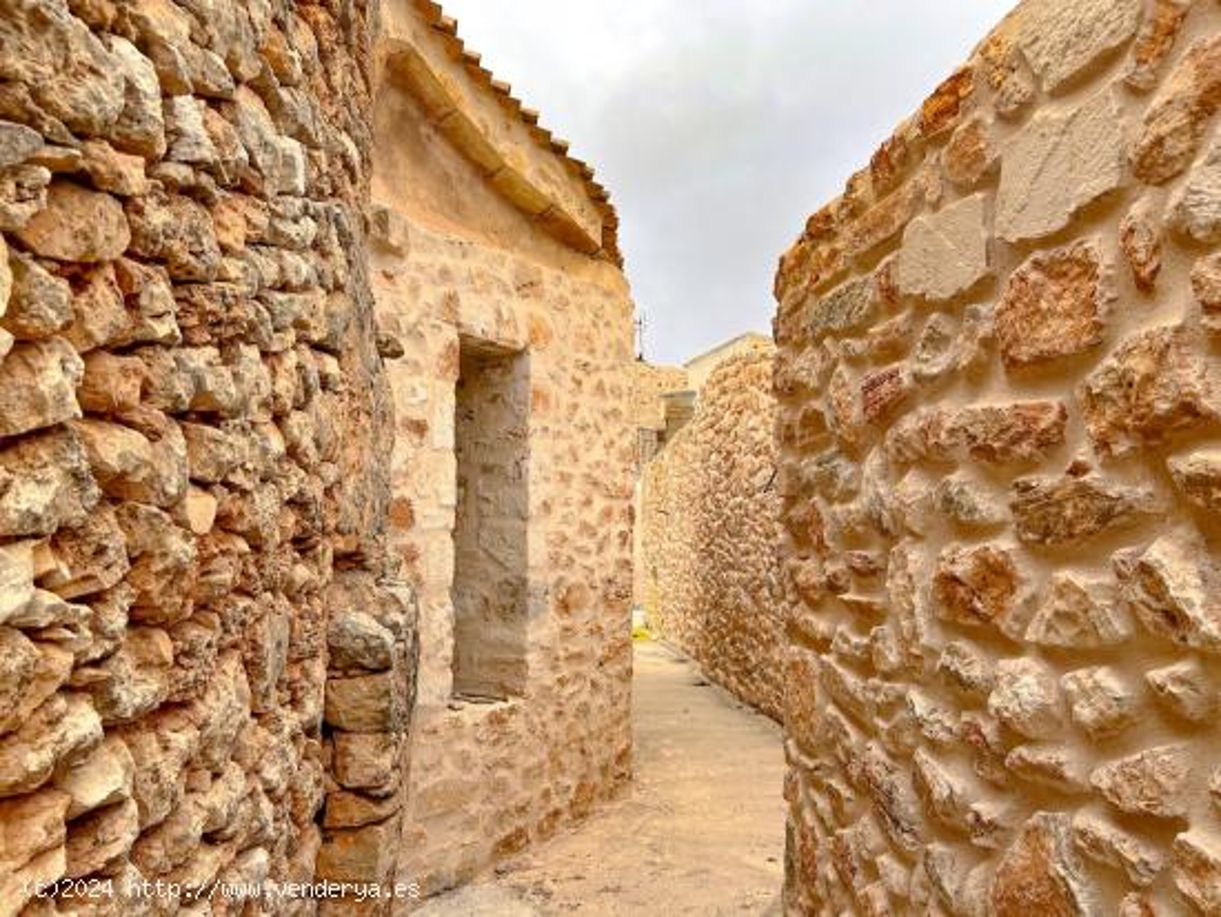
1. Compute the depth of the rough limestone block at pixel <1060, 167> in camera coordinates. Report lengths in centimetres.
199.4
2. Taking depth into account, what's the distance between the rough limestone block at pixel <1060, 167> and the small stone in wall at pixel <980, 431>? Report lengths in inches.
17.1
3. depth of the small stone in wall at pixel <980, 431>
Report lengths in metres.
2.168
